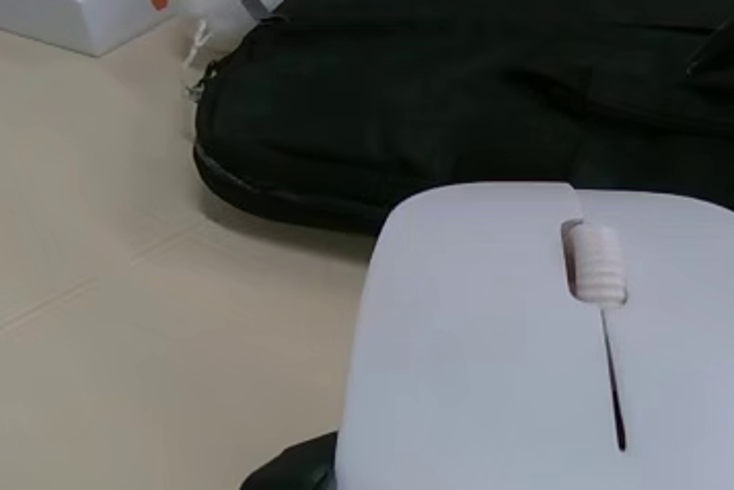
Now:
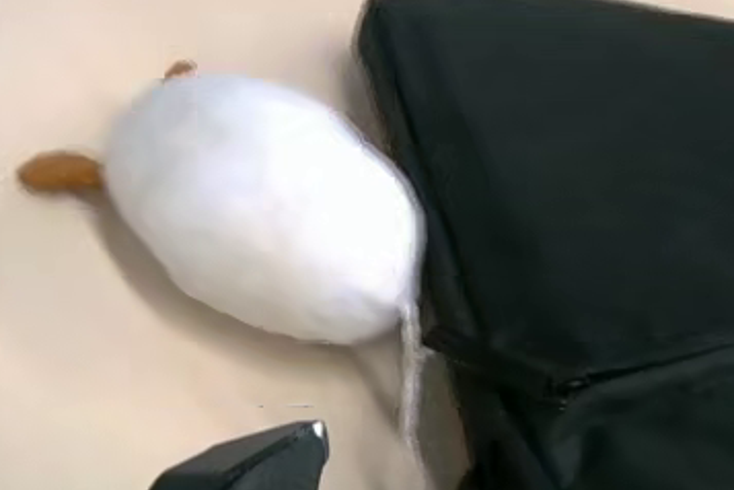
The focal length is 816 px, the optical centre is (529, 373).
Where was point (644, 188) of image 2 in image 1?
hidden
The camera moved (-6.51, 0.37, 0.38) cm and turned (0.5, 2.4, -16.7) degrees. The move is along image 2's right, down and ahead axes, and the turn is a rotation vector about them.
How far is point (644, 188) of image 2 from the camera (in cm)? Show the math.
Match in image 1: hidden, so can't triangulate
Estimated depth ≈ 22.8 cm
